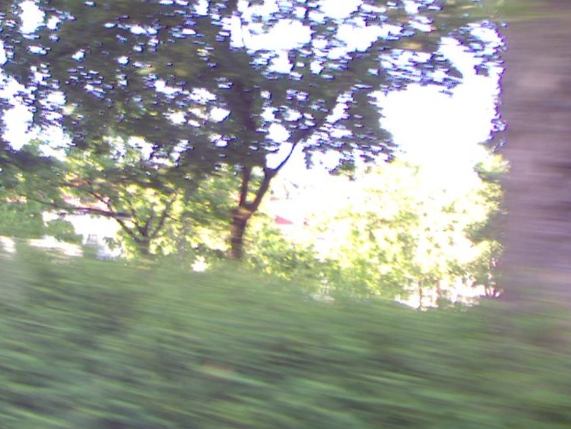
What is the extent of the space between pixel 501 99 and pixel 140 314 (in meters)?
2.07

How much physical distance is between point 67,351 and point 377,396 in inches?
62.1

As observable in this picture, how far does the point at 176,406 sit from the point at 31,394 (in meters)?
0.67

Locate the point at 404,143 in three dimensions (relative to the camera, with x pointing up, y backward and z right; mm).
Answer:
(1530, -20454, 2600)

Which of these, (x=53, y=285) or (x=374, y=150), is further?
(x=374, y=150)

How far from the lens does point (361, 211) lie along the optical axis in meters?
59.1

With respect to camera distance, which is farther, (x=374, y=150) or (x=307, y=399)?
(x=374, y=150)

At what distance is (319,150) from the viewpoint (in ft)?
71.3

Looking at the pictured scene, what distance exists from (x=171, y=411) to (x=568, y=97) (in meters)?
2.05

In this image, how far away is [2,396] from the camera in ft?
12.6

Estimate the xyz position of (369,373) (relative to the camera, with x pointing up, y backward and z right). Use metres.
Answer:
(-0.62, -3.55, 0.33)

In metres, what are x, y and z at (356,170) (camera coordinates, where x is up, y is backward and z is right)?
(0.99, -21.27, 1.59)

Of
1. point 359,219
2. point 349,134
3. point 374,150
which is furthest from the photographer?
point 359,219

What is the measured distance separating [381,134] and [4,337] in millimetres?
14966

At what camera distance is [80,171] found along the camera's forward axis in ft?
91.2

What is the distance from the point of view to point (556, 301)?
378cm

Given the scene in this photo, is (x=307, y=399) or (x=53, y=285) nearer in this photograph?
(x=307, y=399)

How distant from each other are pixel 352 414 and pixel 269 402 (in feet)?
1.21

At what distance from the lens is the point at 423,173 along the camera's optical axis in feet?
254

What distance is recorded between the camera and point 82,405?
145 inches

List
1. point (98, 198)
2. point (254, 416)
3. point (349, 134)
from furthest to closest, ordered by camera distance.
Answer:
1. point (98, 198)
2. point (349, 134)
3. point (254, 416)

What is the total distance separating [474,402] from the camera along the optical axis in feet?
11.5

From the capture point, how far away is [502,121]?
162 inches
